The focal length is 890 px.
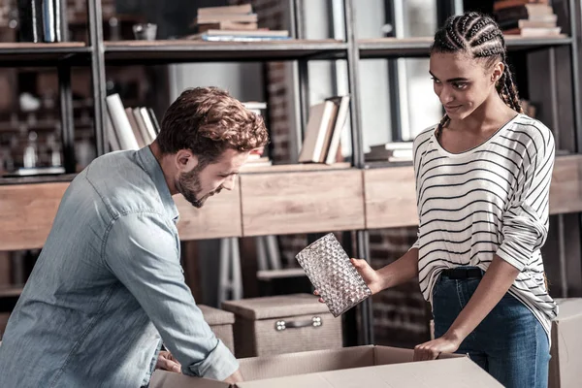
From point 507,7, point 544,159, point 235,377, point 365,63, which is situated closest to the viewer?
point 235,377

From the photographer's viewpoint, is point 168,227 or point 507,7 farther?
point 507,7

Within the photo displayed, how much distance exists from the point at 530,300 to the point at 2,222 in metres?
1.94

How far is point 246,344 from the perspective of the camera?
3354 millimetres

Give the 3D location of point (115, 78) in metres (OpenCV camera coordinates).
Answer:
(-1.54, -1.02, 7.86)

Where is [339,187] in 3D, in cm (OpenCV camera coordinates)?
(19, -2, 345)

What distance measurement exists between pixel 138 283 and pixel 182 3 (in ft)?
19.7

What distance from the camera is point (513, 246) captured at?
5.87 ft

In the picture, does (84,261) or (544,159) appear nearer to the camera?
(84,261)

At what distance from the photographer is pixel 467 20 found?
6.41 ft

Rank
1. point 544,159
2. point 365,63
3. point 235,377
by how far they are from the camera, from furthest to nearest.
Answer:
point 365,63 > point 544,159 > point 235,377

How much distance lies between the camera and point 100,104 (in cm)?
323

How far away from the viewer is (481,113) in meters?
1.94

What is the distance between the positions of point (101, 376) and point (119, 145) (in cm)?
180

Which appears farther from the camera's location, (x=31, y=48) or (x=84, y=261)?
(x=31, y=48)

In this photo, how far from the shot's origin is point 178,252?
5.17ft

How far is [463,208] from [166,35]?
561 cm

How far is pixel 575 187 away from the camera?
3.65 m

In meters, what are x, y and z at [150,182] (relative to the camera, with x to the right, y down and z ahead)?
(-0.25, -0.02, 1.58)

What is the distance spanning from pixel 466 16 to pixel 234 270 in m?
3.92

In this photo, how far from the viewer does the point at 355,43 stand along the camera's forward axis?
351 centimetres

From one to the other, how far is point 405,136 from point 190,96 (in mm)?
3654

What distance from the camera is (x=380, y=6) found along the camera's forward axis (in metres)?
5.21
